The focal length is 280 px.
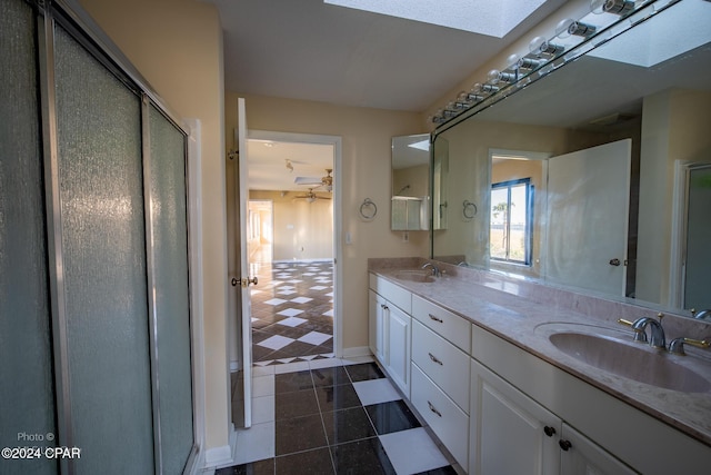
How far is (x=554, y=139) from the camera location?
1579 millimetres

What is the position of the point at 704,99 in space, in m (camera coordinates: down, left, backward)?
(-0.48, -1.21, -0.97)

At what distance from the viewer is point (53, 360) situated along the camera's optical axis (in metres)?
0.54

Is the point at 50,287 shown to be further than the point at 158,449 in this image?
No

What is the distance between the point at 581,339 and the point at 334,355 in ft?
6.78

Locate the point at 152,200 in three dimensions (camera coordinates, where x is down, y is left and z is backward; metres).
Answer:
(-0.14, 0.76, -1.05)

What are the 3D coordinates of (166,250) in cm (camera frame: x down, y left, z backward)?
(6, 80, -118)

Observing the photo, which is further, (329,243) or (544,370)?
(329,243)

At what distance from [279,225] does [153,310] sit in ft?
27.1

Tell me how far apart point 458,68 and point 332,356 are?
8.71 feet

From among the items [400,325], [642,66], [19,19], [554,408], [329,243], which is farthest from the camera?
[329,243]

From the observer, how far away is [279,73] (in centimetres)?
209

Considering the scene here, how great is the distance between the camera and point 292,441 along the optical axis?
168 cm

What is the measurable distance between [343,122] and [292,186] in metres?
5.66

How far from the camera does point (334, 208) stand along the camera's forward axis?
266 centimetres

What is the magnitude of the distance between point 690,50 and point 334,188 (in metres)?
2.17

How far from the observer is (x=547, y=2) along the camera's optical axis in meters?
1.40

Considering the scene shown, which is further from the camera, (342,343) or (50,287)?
(342,343)

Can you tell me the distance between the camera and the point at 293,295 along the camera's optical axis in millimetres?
5016

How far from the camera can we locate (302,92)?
2377 mm

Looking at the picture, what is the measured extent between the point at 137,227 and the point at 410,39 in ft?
5.71

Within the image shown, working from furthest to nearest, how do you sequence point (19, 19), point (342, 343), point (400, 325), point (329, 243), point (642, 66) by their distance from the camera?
point (329, 243) → point (342, 343) → point (400, 325) → point (642, 66) → point (19, 19)

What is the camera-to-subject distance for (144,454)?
94 cm
